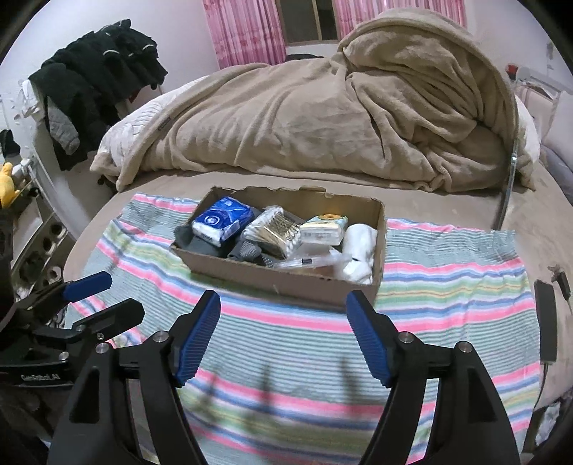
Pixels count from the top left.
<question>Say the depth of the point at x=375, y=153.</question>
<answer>0.38 m, roughly.</answer>
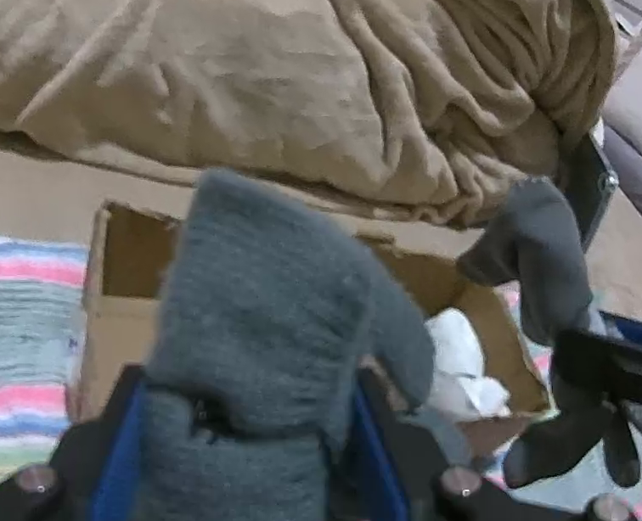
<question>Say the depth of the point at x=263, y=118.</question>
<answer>0.44 m, roughly.</answer>
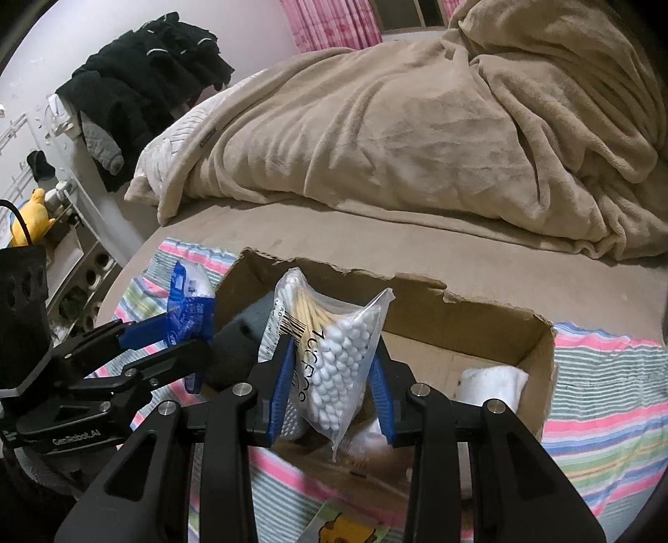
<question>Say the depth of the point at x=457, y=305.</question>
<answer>0.14 m, roughly.</answer>
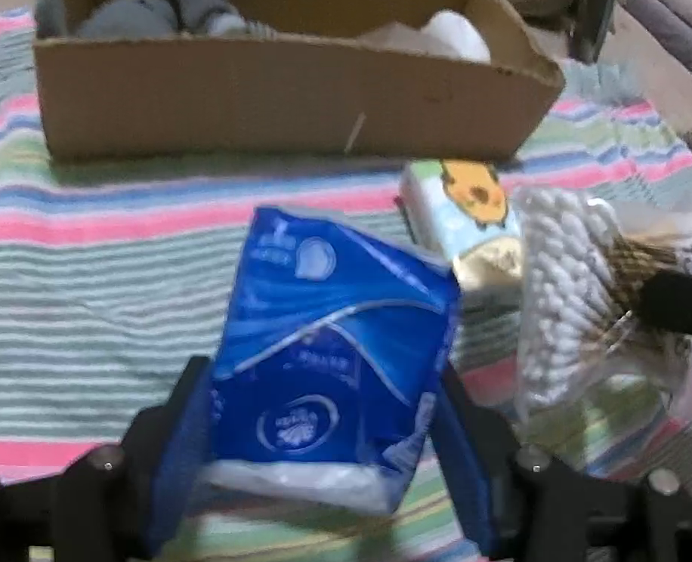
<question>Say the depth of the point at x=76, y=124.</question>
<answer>0.16 m, roughly.</answer>
